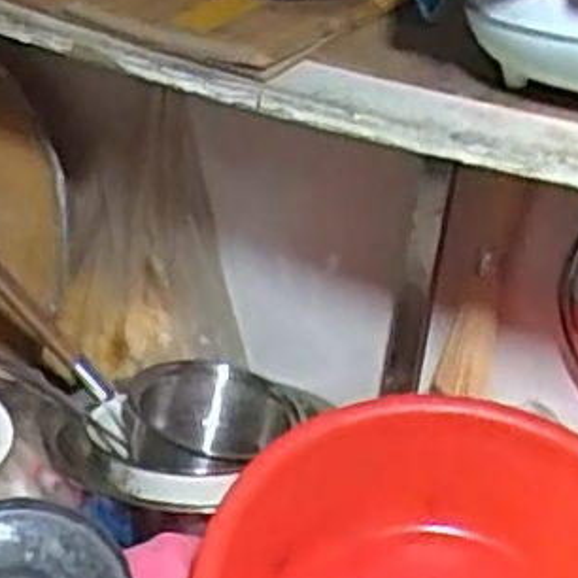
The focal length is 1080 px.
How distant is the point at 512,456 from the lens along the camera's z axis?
86.9 cm

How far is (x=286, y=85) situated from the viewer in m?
0.776

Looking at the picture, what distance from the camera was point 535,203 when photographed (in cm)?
90.3

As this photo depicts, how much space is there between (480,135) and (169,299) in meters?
0.570

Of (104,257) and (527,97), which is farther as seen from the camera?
(104,257)

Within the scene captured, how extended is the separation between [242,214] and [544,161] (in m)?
0.523

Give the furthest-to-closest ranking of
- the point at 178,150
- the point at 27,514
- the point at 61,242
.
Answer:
the point at 61,242, the point at 178,150, the point at 27,514

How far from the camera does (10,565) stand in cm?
89.7

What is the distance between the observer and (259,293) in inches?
44.44

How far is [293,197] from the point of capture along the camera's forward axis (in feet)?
3.593

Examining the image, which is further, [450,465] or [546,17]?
[450,465]

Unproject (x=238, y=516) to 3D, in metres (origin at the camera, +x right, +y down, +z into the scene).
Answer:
(-0.040, 0.180, 0.853)

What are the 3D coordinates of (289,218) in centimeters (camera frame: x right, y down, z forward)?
(0.1, -7.4, 113.6)

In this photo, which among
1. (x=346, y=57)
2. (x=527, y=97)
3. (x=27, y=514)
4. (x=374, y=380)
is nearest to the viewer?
(x=527, y=97)

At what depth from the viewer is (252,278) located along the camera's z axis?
113.0 cm

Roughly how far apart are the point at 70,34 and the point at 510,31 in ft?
1.162

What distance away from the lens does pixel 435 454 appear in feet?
2.933

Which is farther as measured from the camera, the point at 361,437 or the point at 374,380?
the point at 374,380

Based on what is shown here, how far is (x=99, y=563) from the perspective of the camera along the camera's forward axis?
897 millimetres

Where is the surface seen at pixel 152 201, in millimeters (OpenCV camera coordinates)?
(-143, -92, 1127)

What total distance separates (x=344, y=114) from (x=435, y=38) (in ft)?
0.282

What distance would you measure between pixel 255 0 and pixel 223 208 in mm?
341

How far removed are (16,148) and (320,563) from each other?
0.626 m
